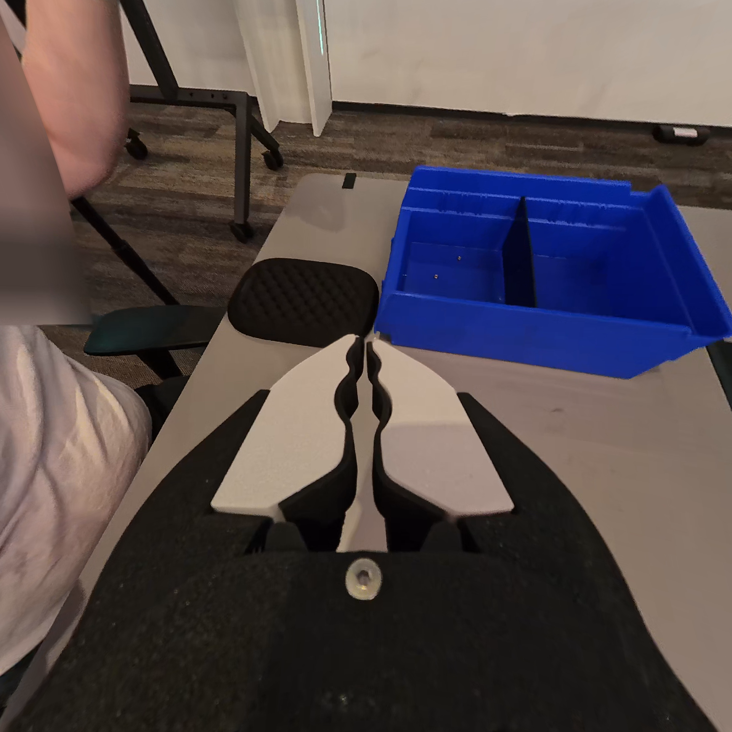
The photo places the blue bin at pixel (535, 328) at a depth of 281 millimeters.
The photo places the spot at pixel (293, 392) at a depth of 93 millimeters.
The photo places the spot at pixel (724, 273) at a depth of 414 millimeters.
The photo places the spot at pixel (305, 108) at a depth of 2158 millimeters.
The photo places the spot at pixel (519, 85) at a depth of 2019 millimeters.
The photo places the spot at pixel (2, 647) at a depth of 271 millimeters.
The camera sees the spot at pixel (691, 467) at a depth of 290 millimeters.
